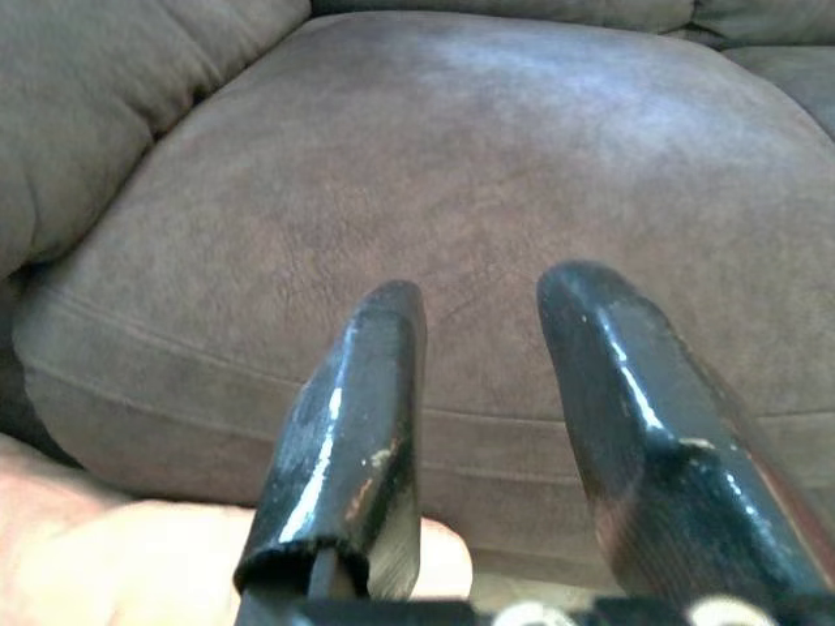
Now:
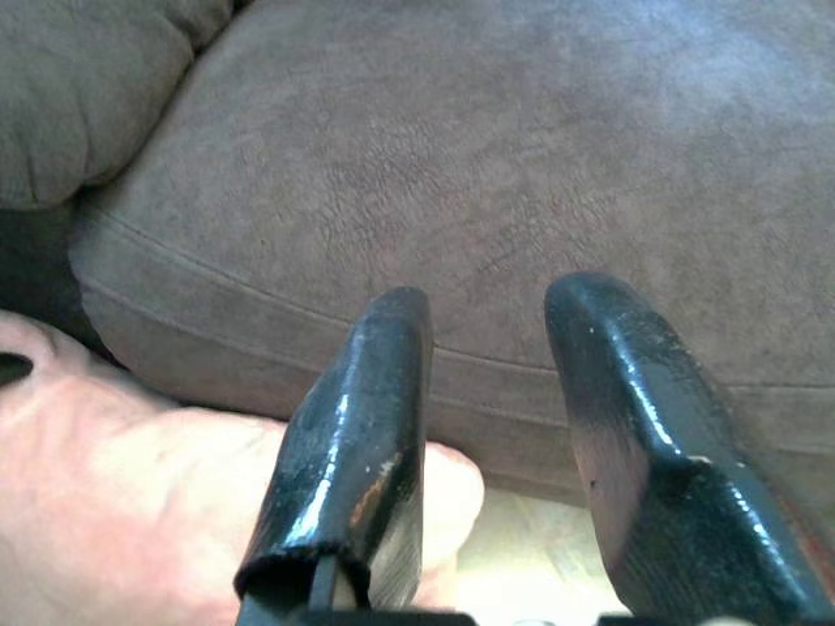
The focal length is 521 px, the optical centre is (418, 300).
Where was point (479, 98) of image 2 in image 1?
[430, 159]
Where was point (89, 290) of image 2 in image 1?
[32, 371]
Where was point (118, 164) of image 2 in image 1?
[68, 239]
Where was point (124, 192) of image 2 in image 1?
[74, 266]
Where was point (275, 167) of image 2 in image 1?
[231, 233]
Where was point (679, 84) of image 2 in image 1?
[616, 138]
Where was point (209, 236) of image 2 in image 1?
[162, 305]
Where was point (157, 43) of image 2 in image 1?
[113, 124]
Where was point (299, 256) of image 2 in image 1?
[256, 318]
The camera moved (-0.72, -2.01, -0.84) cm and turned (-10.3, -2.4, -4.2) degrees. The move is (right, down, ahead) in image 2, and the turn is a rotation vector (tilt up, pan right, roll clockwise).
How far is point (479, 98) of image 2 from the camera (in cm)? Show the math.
In image 1: (430, 159)
Lens distortion: small
With the camera's turn undone = (430, 159) rotated by (10.3, 2.4, 4.2) degrees = (468, 54)
Shift in y = 54 - 98 = -44 px
Pixels from centre = 54 - 300 = -246 px
Depth = (focal length × move down - pixels from centre × move ahead) / shift = (521 × (-2.01) - (-246) × (-0.84)) / (-44) = (-1047.21 - 206.64) / (-44) = -1253.85 / (-44) = 28.5 cm
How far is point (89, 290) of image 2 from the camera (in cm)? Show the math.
In image 1: (32, 371)
Lens distortion: small
With the camera's turn undone = (32, 371) rotated by (10.3, 2.4, 4.2) degrees = (65, 250)
Shift in y = 250 - 290 = -40 px
Pixels from centre = 250 - 300 = -50 px
Depth = (focal length × move down - pixels from centre × move ahead) / shift = (521 × (-2.01) - (-50) × (-0.84)) / (-40) = (-1047.21 - 42) / (-40) = -1089.21 / (-40) = 27.2 cm
